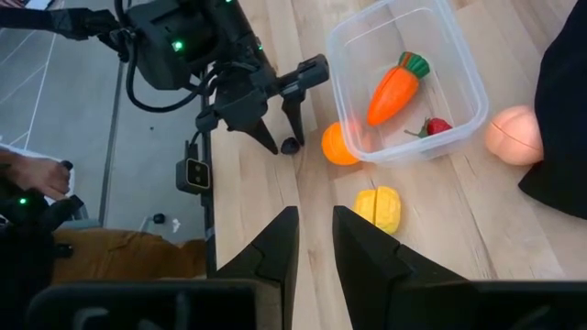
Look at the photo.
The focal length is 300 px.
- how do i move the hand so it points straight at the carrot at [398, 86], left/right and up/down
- Right: 0.108 m, then up: 0.025 m
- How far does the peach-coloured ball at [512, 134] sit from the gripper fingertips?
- 0.236 m
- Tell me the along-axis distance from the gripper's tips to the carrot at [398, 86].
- 0.245 m
